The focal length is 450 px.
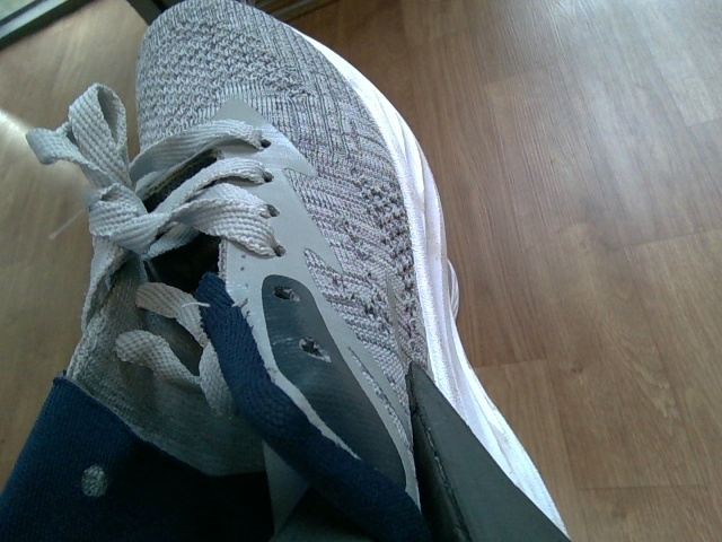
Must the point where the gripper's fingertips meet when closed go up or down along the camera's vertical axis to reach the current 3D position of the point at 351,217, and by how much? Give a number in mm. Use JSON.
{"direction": "up", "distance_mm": 37}

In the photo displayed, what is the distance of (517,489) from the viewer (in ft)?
0.21

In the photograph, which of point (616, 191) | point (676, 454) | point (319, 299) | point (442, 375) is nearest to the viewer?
point (319, 299)

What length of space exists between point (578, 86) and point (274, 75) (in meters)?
0.66

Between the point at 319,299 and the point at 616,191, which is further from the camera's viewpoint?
the point at 616,191

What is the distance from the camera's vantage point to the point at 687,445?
1.560 ft

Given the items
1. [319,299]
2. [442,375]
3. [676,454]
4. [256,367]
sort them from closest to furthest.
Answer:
[256,367]
[319,299]
[442,375]
[676,454]

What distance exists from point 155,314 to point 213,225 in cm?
2.5

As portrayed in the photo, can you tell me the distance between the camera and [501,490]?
0.208 ft

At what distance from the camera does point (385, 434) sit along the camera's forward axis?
7.2cm

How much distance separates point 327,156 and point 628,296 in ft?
1.77

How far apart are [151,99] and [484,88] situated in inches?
26.22

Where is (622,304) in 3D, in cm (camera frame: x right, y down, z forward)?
(31.6, 3.4, 54.1)

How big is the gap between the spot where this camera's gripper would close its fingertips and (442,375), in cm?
2.3

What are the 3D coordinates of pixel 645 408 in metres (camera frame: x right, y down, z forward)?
(0.319, 0.148, 0.499)

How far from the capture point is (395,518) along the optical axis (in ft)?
0.20

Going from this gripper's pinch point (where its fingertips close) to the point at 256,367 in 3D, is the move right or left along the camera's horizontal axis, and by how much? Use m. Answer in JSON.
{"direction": "left", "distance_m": 0.023}

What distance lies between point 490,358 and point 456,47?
51.9cm

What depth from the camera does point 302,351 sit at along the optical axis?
70 mm

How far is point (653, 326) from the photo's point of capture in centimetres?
52.2

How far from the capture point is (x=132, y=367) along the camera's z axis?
0.303ft

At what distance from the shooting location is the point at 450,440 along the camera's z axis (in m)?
0.07

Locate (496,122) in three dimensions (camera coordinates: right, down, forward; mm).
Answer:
(205, -233, 679)

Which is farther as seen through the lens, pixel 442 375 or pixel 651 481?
pixel 651 481

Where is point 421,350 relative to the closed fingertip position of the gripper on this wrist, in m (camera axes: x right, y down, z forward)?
(0.007, -0.004, 0.010)

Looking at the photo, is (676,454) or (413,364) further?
(676,454)

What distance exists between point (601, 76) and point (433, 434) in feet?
2.41
